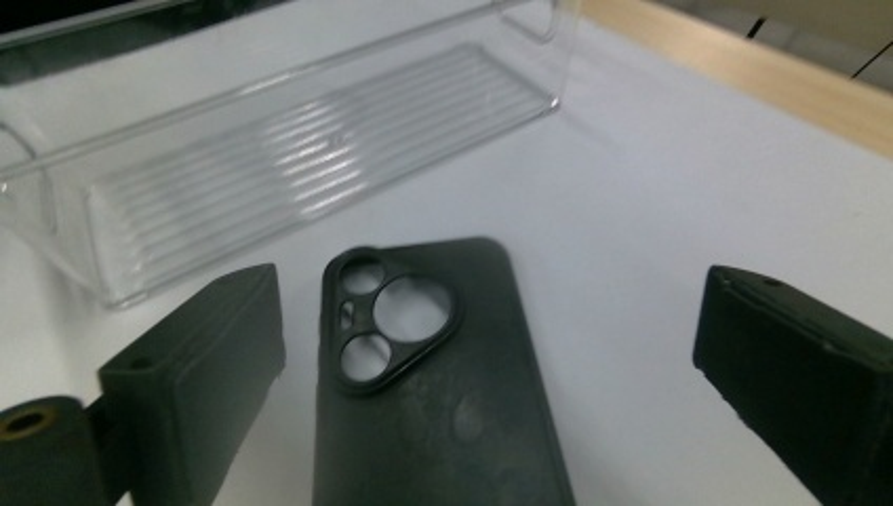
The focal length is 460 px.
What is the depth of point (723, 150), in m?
0.236
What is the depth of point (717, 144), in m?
0.239
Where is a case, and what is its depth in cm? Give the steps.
Position in the image: (437, 380)
Edges: (319, 372), (538, 372)
Size in pixels = 538 - 319 = 219 px
True size: about 7.5 cm
Depth = focal length * true size / size in pixels = 460 * 7.5 / 219 = 15.8 cm
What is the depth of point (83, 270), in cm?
20.2
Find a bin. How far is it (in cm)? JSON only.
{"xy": [285, 148], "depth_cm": 25.4}
